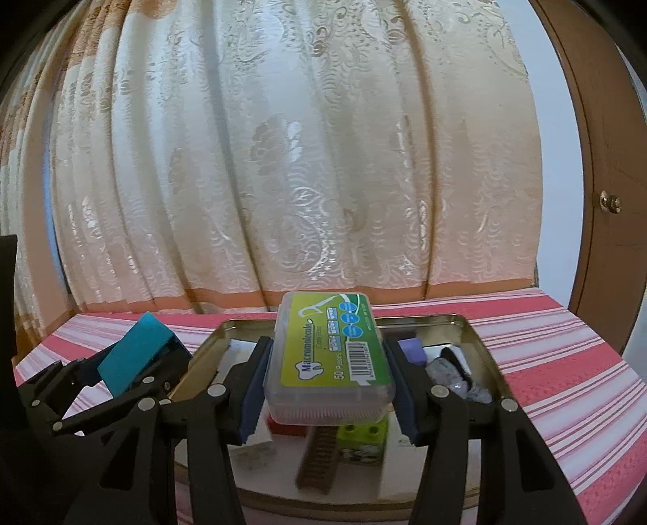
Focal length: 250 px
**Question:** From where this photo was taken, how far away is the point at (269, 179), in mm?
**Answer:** roughly 336 mm

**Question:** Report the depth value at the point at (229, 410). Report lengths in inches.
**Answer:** roughly 2.7 in

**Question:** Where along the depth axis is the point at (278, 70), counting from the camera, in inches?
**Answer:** roughly 10.1 in

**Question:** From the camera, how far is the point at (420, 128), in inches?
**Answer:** roughly 11.3 in

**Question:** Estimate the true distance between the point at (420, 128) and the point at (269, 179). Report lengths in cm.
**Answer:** roughly 23.2 cm

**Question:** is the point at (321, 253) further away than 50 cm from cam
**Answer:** no

